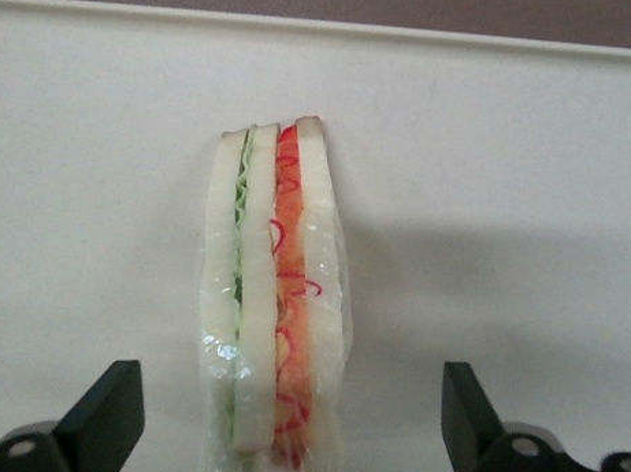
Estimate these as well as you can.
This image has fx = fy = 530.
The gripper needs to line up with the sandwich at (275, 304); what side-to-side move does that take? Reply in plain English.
Something like 8 millimetres to the left.
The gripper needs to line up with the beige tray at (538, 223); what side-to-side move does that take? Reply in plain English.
Something like 106 millimetres to the right.
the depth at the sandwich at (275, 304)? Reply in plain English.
It's about 175 millimetres away.
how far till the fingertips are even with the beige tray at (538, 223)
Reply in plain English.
Still 86 millimetres.
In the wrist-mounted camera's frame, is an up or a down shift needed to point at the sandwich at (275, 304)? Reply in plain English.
Head up to aim at the sandwich at (275, 304).
